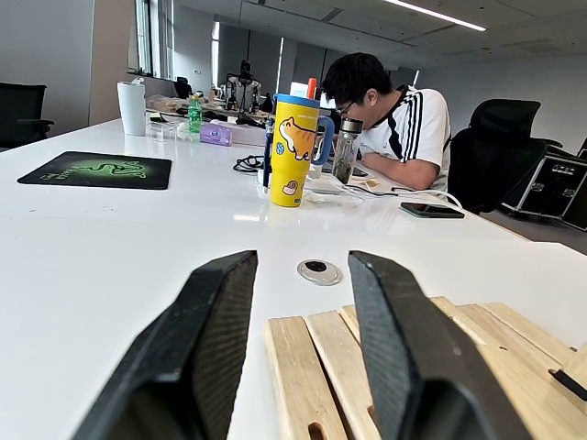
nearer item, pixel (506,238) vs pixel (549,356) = pixel (549,356)
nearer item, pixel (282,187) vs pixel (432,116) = pixel (282,187)
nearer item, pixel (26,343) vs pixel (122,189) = pixel (26,343)
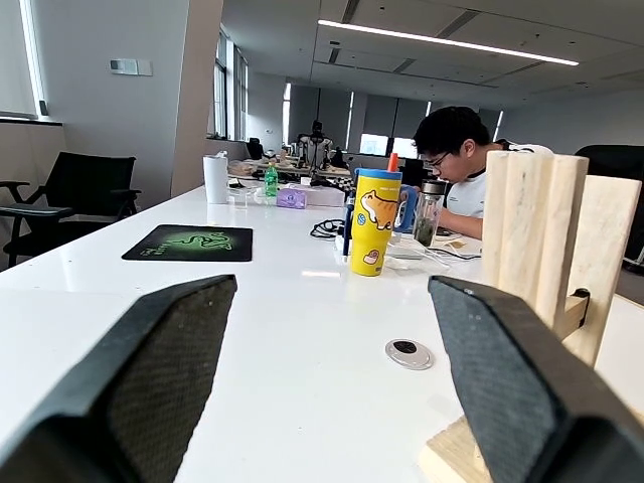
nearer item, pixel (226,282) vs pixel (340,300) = pixel (226,282)
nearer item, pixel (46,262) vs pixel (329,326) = pixel (329,326)
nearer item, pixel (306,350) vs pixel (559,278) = pixel (559,278)
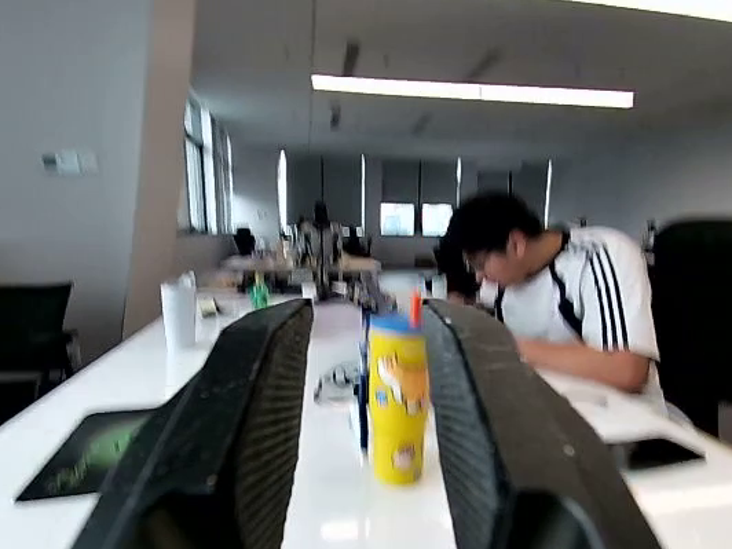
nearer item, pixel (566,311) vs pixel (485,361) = pixel (485,361)
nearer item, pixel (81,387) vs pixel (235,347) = pixel (235,347)
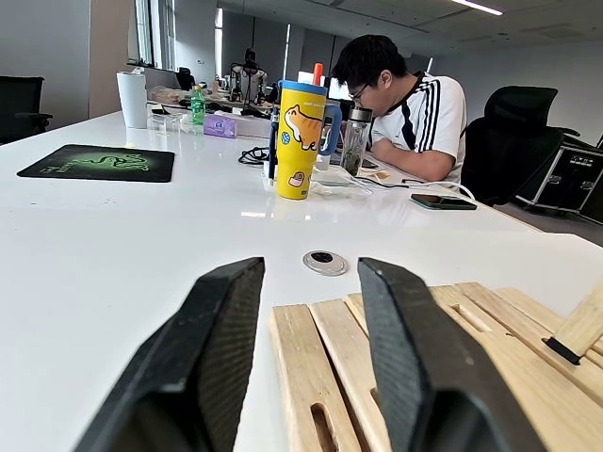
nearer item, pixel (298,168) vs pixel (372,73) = pixel (298,168)
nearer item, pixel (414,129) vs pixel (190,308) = pixel (190,308)
